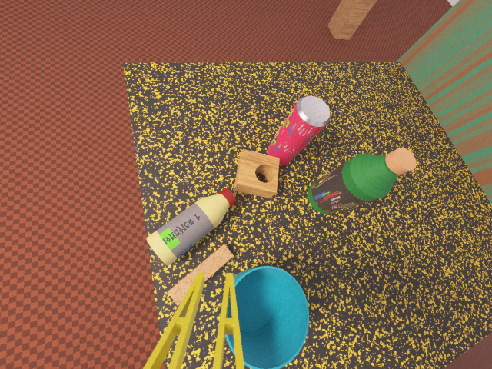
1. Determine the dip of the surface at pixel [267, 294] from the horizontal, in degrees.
0°
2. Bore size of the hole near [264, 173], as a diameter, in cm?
3.3 centimeters
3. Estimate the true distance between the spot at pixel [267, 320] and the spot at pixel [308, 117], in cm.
29.7 centimeters
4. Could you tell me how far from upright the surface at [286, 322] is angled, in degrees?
7°
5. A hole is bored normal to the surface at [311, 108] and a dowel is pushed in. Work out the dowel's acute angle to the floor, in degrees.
90°
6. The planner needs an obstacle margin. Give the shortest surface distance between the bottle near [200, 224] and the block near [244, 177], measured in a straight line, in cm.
1.8 centimeters
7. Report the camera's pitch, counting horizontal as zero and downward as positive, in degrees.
66°
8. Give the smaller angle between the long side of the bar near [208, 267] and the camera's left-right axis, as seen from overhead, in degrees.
40°
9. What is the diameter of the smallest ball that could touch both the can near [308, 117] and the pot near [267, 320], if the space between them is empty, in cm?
18.5 centimeters
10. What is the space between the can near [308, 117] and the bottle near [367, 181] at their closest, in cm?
6.1 centimeters
